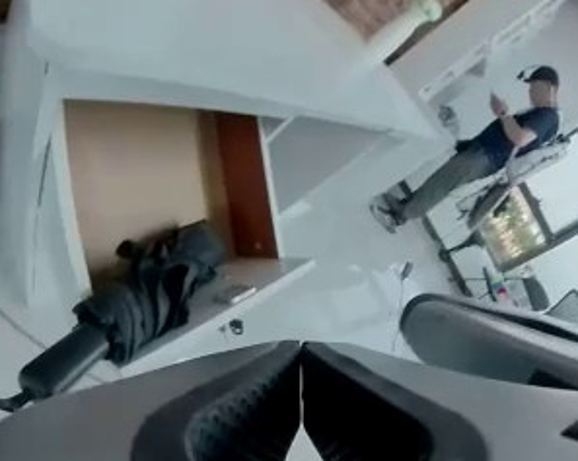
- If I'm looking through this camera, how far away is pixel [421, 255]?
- 2.354 metres
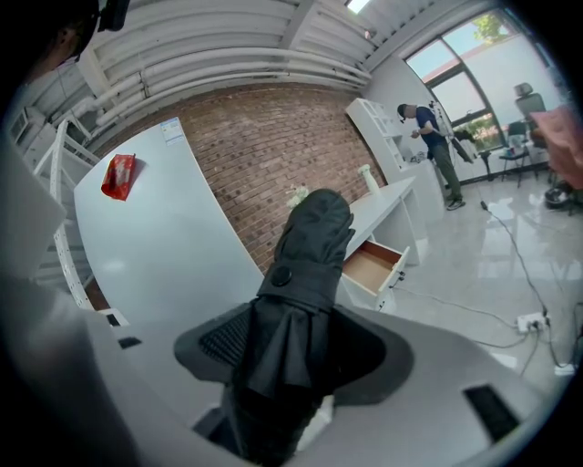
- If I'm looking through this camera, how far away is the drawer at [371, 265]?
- 0.723 metres
